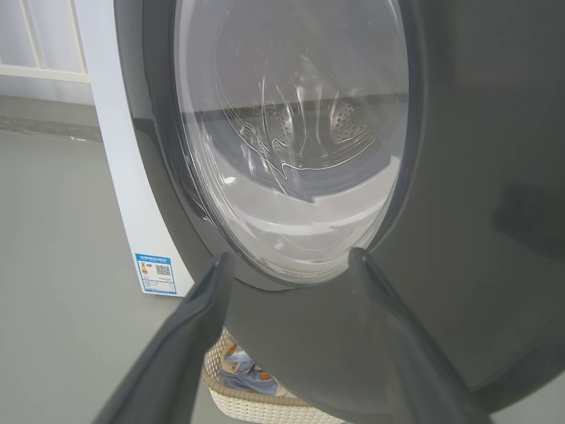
depth to the spot at (42,329):
56.1 centimetres
depth to the spot at (153,324):
59.2 centimetres
depth to the spot at (29,270):
67.0 centimetres
depth to the white railing seen at (17,70):
117.1 centimetres
depth to the spot at (78,280):
66.0 centimetres
